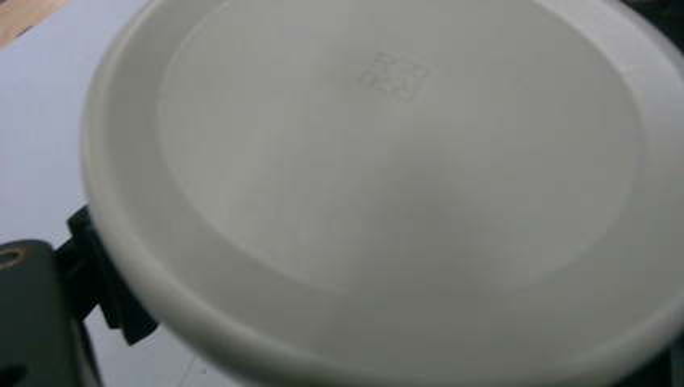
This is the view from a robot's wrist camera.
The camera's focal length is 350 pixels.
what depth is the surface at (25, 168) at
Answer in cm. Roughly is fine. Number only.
24
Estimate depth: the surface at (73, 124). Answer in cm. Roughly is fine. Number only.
26
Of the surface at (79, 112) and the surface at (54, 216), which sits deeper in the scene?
surface at (79, 112)
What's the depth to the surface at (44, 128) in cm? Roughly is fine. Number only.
26
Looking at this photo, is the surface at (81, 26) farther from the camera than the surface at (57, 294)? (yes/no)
Yes
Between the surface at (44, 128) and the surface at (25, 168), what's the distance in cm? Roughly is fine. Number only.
4
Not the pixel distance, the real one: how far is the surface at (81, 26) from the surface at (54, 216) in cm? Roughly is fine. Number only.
21
